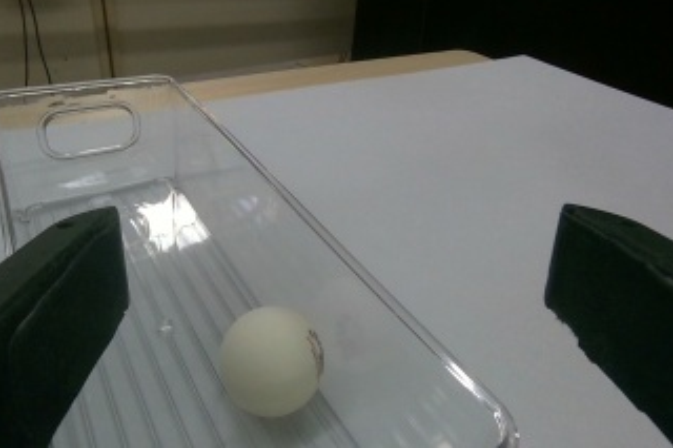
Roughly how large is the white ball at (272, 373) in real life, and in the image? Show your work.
Actual span ≈ 3.8 cm
Edge pixels: (272, 308), (272, 415)
Apparent span = 415 − 308 = 107 px
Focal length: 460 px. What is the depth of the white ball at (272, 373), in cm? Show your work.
Depth = focal length × actual span / apparent span = 460 × 3.8 / 107 = 16.3 cm
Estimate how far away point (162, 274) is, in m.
0.243
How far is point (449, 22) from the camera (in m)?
1.303
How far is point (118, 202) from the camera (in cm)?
28.8
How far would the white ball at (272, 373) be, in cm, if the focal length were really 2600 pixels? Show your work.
Depth = focal length × actual span / apparent span = 2600 × 3.8 / 107 = 92.3 cm
